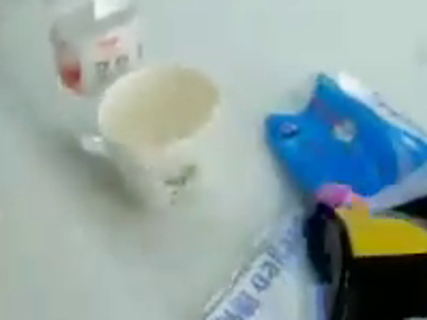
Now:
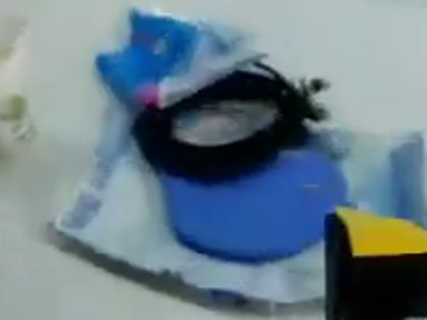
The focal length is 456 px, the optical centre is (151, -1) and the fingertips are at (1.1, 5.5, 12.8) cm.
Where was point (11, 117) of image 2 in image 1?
[177, 182]
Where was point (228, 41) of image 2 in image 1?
[422, 152]
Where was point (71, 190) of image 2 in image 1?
[230, 284]
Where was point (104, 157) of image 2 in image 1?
[271, 255]
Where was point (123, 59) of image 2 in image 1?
[299, 130]
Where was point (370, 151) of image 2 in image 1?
out of view
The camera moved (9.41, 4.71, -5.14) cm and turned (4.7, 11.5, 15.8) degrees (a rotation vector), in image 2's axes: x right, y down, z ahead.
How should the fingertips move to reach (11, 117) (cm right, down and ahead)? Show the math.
Same point in image 1: (177, 182)
Lens distortion: too large to triangulate
Depth ≈ 29.8 cm
Right of the camera ≈ -9.7 cm
Down from the camera ≈ 8.2 cm
Offset = (right, down, depth) - fingertips = (-9.7, 8.2, 29.8) - (1.1, 5.5, 12.8) = (-10.8, 2.7, 17.0) cm
Between the fingers? no
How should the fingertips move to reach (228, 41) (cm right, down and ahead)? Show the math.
Same point in image 1: (422, 152)
Lens distortion: too large to triangulate
Depth ≈ 30.6 cm
Right of the camera ≈ 5.3 cm
Down from the camera ≈ 2.9 cm
Offset = (right, down, depth) - fingertips = (5.3, 2.9, 30.6) - (1.1, 5.5, 12.8) = (4.2, -2.6, 17.8) cm
Between the fingers? no
